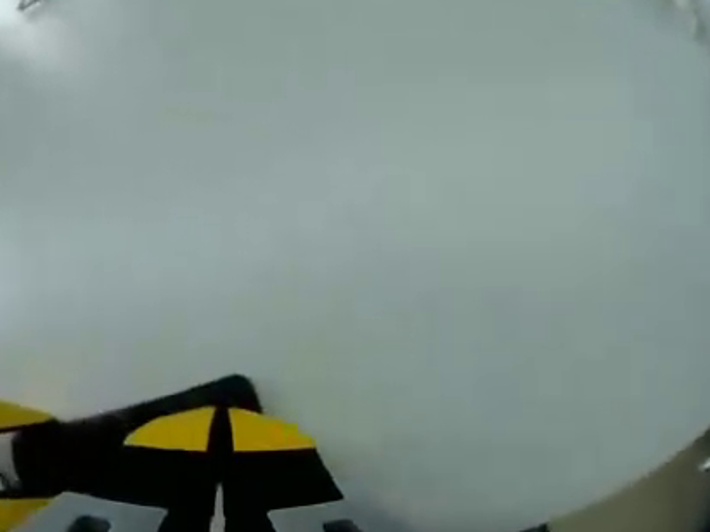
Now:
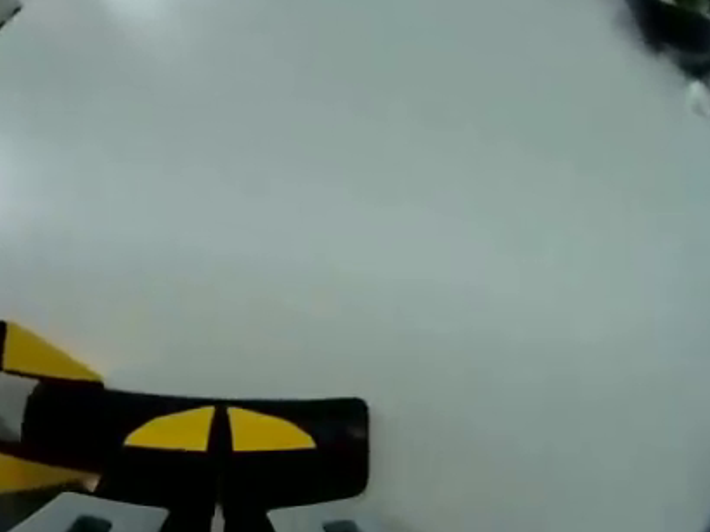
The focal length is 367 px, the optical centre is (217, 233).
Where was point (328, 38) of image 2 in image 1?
[173, 33]
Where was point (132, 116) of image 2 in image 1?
[32, 174]
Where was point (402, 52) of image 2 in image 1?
[242, 16]
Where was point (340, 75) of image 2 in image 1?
[187, 64]
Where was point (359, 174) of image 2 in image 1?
[218, 152]
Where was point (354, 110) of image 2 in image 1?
[204, 93]
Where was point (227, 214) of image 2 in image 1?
[119, 233]
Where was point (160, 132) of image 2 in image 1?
[55, 180]
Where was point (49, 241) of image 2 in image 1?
[1, 309]
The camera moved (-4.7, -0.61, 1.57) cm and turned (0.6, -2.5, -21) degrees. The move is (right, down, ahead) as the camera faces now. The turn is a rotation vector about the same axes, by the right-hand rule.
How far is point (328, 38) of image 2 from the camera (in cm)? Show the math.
Match in image 1: (173, 33)
Lens distortion: too large to triangulate
Depth by eye ≈ 23.0 cm
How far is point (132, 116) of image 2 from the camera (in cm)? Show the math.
Match in image 1: (32, 174)
Lens distortion: too large to triangulate
Depth by eye ≈ 25.2 cm
